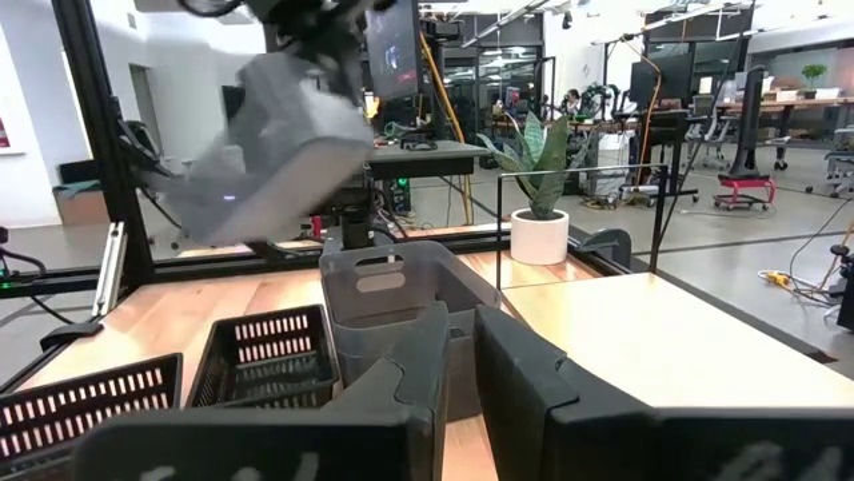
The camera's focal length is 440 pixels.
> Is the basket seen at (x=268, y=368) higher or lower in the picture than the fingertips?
Lower
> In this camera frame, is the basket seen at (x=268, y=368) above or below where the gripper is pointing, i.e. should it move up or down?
Down
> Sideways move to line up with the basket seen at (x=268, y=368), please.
Left 17cm
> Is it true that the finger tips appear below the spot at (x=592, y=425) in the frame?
No
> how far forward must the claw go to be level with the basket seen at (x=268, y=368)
28cm
